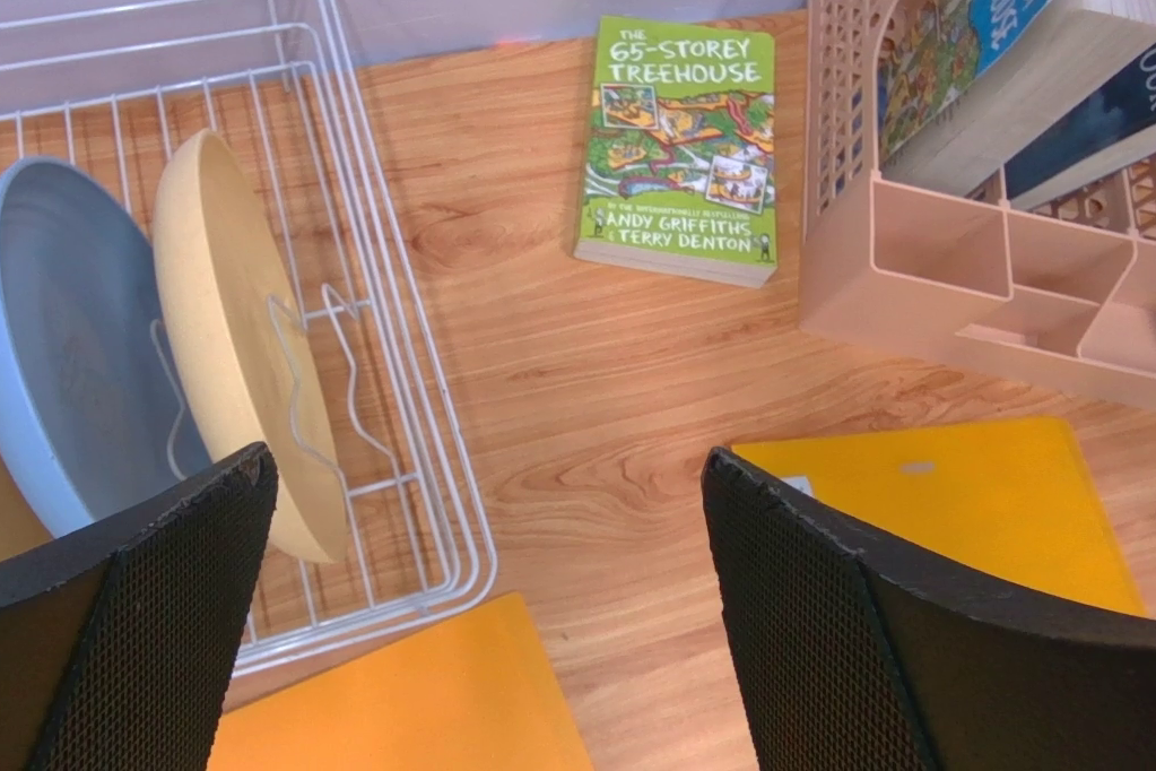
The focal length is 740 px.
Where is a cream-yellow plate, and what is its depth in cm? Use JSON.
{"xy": [216, 252], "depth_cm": 25.2}
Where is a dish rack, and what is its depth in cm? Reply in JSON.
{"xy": [251, 45], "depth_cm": 50.1}
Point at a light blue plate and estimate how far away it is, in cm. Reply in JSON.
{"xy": [55, 271], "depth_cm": 31.5}
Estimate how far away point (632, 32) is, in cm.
53.7
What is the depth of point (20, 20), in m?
0.44
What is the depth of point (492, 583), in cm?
40.9
